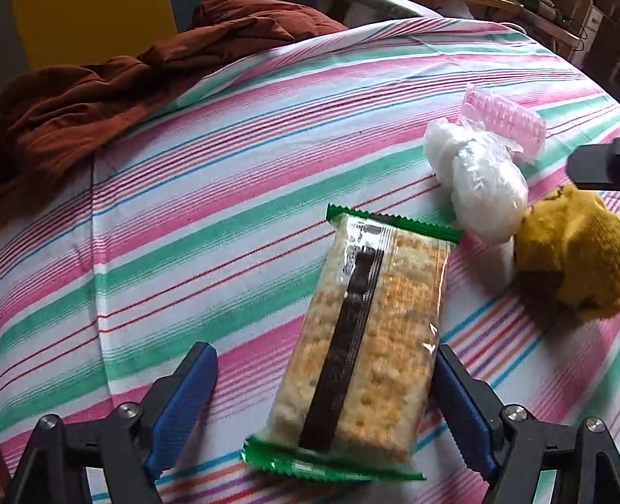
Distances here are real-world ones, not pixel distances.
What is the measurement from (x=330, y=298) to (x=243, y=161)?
0.366ft

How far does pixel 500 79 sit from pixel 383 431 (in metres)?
0.36

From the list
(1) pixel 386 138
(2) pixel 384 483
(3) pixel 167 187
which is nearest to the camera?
(2) pixel 384 483

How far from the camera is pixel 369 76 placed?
235 millimetres

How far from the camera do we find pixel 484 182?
121mm

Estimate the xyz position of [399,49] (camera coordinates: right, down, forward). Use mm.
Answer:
(94, -221, 274)

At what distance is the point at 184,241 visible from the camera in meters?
0.15

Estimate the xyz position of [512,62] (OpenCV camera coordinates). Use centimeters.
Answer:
(26.8, -25.9, 29.2)

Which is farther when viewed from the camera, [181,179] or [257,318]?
[181,179]

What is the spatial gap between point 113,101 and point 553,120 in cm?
40.3

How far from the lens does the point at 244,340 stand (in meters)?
0.12

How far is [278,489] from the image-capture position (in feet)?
0.29

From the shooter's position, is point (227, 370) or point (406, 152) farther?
point (406, 152)

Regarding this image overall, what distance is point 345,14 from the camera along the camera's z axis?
93.7 centimetres

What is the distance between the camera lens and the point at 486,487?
82 millimetres

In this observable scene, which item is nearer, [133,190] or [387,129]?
[133,190]

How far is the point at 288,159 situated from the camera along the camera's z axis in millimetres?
179

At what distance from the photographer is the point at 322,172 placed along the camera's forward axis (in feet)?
0.57

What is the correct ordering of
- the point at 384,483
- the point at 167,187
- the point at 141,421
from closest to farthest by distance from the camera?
the point at 141,421
the point at 384,483
the point at 167,187

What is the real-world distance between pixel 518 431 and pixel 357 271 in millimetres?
77

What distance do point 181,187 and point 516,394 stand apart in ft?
0.67

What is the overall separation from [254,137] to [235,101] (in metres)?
0.05

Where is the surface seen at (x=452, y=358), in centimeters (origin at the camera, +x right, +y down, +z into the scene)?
(5.0, 3.7, 9.6)
